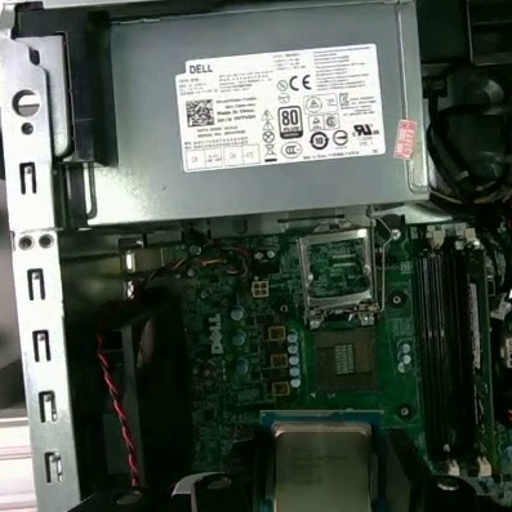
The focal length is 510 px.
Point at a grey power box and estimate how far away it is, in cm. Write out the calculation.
Pixel: (281, 106)
Endpoints: (116, 119), (421, 96)
Apparent span = √((421 − 116)² + (119 − 96)²) = 306 px
Actual span ≈ 11.7 cm
Distance from the camera = focal length × actual span ÷ apparent span = 510 × 11.7 ÷ 306 = 19.5 cm
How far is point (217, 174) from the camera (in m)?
0.20
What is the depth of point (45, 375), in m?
0.18
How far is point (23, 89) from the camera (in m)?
0.18
